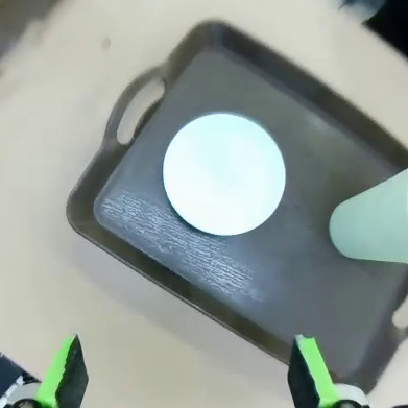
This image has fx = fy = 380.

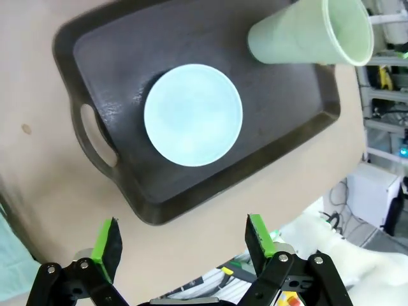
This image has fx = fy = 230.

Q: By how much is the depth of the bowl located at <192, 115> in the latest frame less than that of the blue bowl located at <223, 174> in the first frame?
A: 8.9 cm
